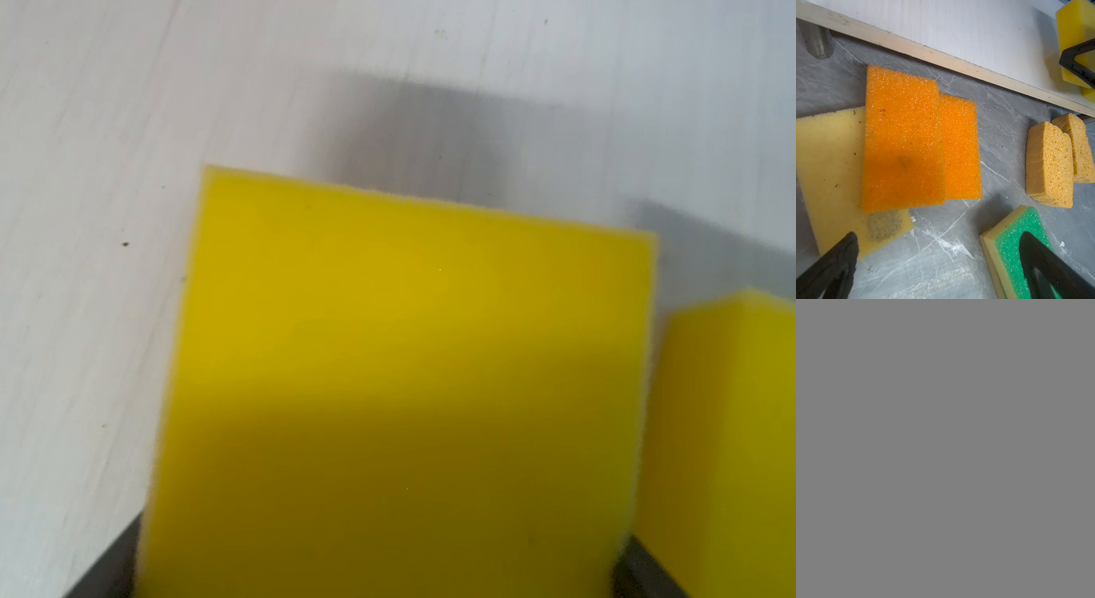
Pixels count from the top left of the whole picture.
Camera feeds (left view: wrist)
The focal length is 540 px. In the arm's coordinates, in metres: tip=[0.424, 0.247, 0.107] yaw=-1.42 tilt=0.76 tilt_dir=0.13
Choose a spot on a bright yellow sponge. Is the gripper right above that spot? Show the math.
Bright yellow sponge: pixel (381, 419)
Spot straight below the gripper: (376, 524)
Offset right in the image: about 0.001 m
Offset up in the image: about 0.017 m
Image right, in the arm's axes = (cos(yaw), sin(yaw)) = (cos(-1.42), sin(-1.42)) = (0.150, -0.989)
Image up, in the arm's axes = (-sin(yaw), cos(yaw)) = (0.989, 0.150)
Move = offset right * image right + offset up * image up = 0.001 * (0.150, -0.989) + 0.017 * (0.989, 0.150) = (0.017, 0.002) m
Goal = tip + move = (0.424, 0.247) + (0.017, 0.002) = (0.441, 0.249) m
Length of the move = sqrt(0.017^2 + 0.002^2) = 0.017 m
Lined up (within 0.02 m)? 0.017 < 0.02, so yes
